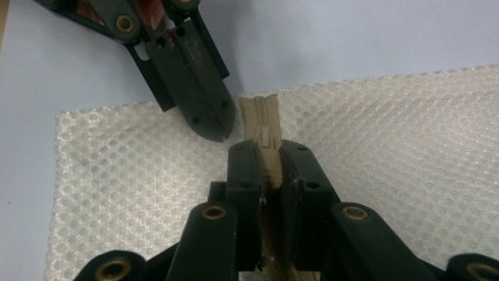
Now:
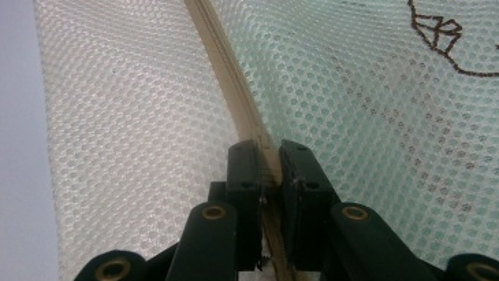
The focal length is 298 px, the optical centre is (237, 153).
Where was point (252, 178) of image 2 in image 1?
on the gripper
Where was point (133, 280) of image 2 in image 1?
on the gripper
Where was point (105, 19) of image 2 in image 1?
out of view
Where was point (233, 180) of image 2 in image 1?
on the gripper
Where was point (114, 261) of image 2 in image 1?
on the gripper
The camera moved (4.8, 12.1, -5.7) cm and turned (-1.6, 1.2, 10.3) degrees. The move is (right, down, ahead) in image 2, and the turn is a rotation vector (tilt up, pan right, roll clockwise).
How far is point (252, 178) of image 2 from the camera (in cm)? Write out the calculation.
Match in image 1: it moves with the camera, so can't triangulate
Estimated depth ≈ 7.7 cm
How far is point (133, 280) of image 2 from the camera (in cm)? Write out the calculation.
Match in image 1: it moves with the camera, so can't triangulate
Estimated depth ≈ 5.5 cm
